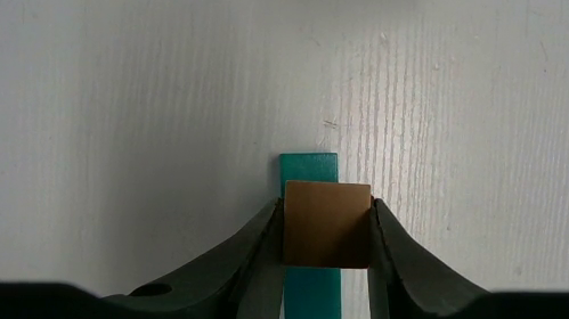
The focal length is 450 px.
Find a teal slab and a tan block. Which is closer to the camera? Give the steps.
Teal slab: pixel (313, 289), depth ≈ 19.2 cm
Tan block: pixel (325, 214), depth ≈ 13.4 cm
Depths: 13.4 < 19.2
Answer: tan block
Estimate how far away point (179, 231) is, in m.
0.206
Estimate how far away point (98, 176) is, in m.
0.201
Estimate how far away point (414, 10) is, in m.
0.219
